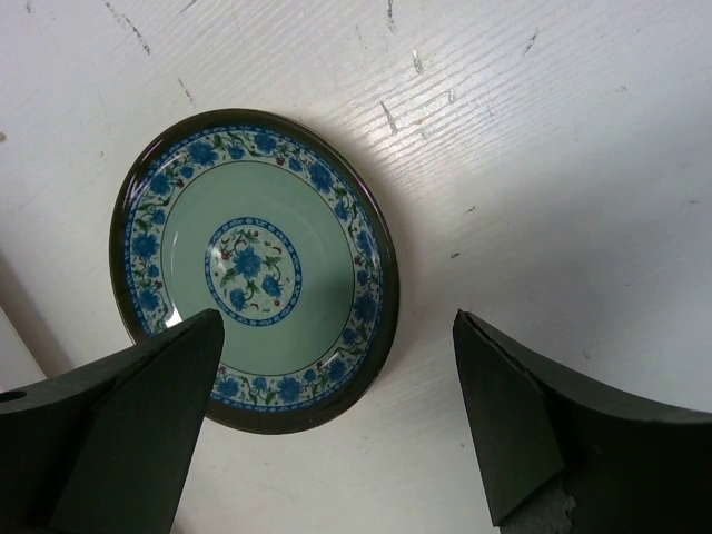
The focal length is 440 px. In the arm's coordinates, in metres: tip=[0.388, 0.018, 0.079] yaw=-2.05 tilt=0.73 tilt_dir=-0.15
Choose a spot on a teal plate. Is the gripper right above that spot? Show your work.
Teal plate: pixel (246, 219)
Spot straight below the gripper: (368, 292)
Error right in the image ≈ -0.061 m
Error up in the image ≈ 0.029 m
Image right, in the arm's axes = (cos(yaw), sin(yaw)) = (cos(-2.05), sin(-2.05)) = (-0.461, -0.887)
Image up, in the arm's axes = (-sin(yaw), cos(yaw)) = (0.887, -0.461)
Move = error right × image right + error up × image up = -0.061 × (-0.461, -0.887) + 0.029 × (0.887, -0.461) = (0.054, 0.041) m
Target = tip + move = (0.388, 0.018) + (0.054, 0.041) = (0.442, 0.059) m
Length of the move = √(0.054² + 0.041²) = 0.068 m
Lined up (within 0.02 m)? 0.068 ≥ 0.02, so no
